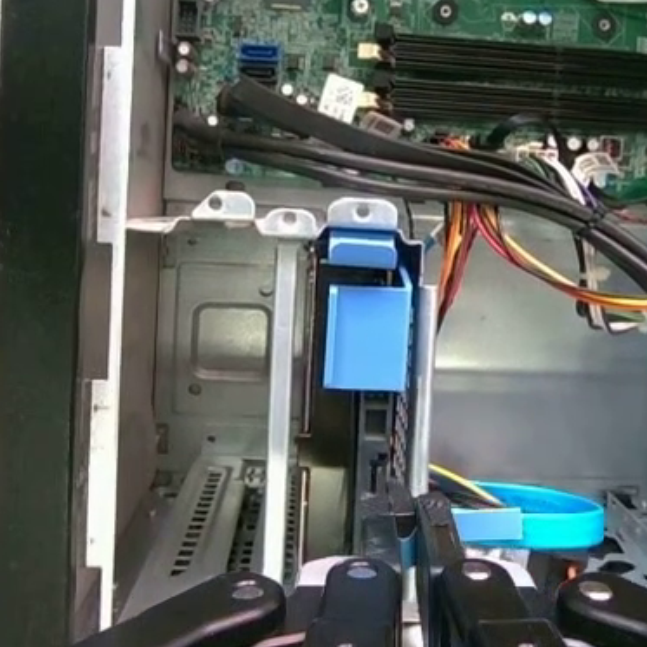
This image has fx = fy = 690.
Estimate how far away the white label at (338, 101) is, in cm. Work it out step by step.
True size: about 1.4 cm
Edges: (333, 117), (347, 78)
Size in pixels = sqrt((347 - 333)^2 + (117 - 78)^2) = 41 px
Depth = focal length * true size / size in pixels = 690 * 1.4 / 41 = 23.6 cm
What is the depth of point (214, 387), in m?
0.323
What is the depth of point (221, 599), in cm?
10.2
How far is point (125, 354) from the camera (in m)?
0.261
